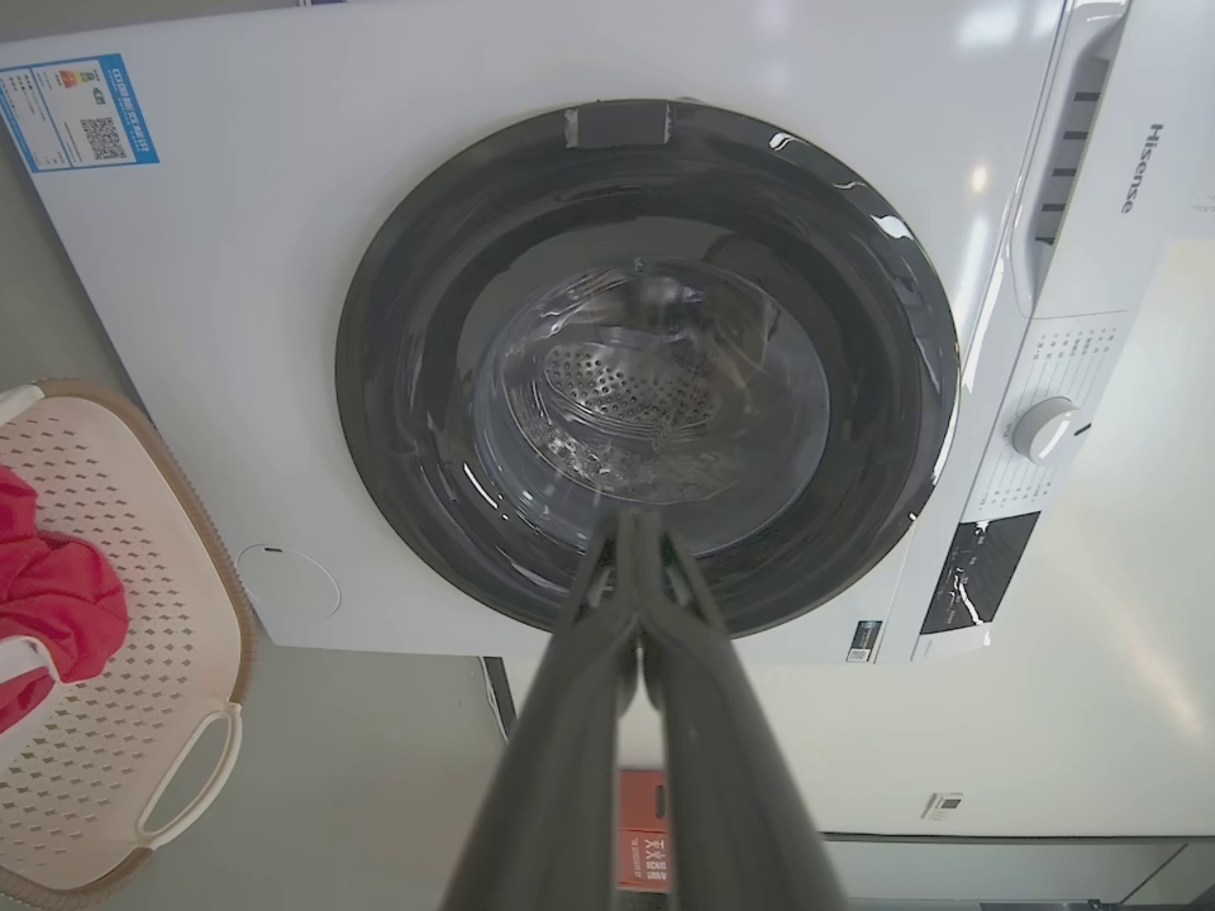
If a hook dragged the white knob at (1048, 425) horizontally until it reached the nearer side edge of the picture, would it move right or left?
right
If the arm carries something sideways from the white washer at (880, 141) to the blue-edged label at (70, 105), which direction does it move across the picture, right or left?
left
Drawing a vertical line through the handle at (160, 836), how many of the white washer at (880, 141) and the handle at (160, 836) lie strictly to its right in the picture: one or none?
one
